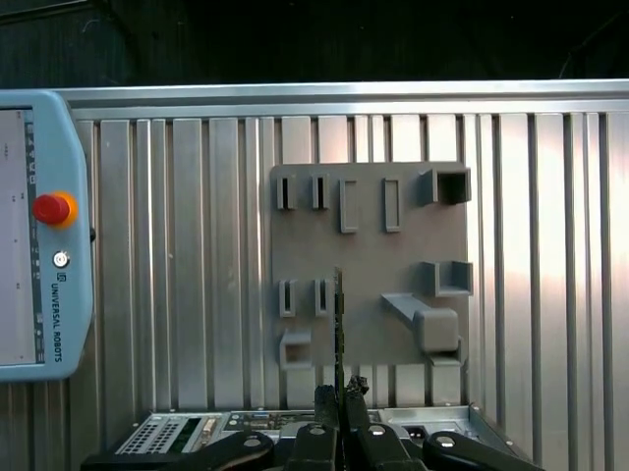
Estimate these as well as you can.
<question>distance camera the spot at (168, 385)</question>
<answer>425 millimeters</answer>
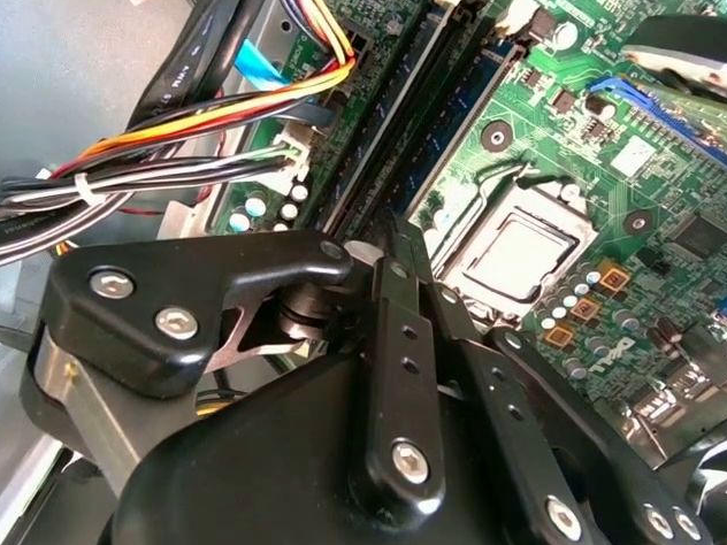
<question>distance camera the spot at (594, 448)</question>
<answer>94 millimeters</answer>
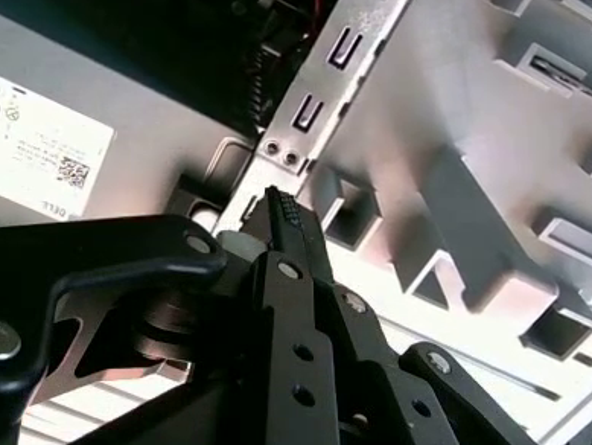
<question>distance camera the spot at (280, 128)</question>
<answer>192 millimeters</answer>
